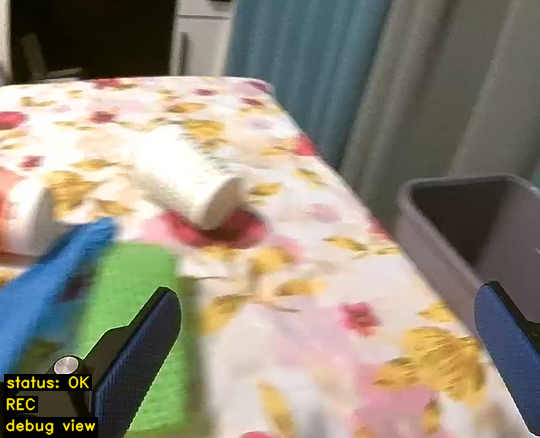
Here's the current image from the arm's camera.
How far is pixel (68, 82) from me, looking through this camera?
Seen from the camera, pixel (68, 82) lies at a depth of 19.6 inches.
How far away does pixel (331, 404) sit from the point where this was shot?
Looking through the camera, pixel (331, 404) is about 7.7 inches away.
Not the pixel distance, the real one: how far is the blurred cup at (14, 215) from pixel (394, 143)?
As the crow flies, the blurred cup at (14, 215) to pixel (394, 143) is 18.6 inches.
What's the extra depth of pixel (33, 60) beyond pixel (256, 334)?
Subtracting the depth of pixel (256, 334) from that of pixel (33, 60) gives 38.4 inches.
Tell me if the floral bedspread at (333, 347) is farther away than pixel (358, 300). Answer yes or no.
no
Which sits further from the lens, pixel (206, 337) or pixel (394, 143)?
Of pixel (394, 143) and pixel (206, 337), the one farther from the camera is pixel (394, 143).
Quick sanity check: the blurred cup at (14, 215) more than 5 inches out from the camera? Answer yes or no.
yes
